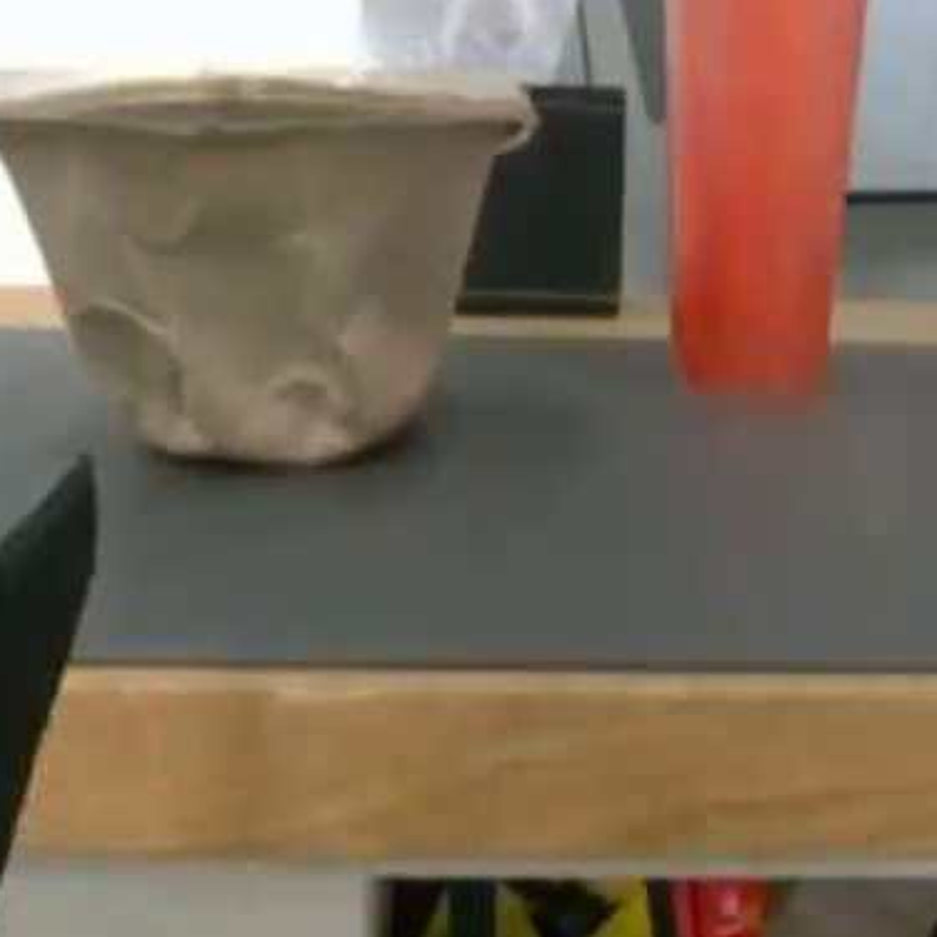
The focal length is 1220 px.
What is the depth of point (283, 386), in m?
0.291
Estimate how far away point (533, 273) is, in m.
0.688
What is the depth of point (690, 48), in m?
0.410
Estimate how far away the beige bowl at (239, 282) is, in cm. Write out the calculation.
Physical span ≈ 8.0 cm
Endpoints: (239, 76), (239, 458)
Span in pixels = 458 - 76 = 382 px
Depth = focal length × physical span / span in pixels = 1220 × 8.0 / 382 = 25.5 cm
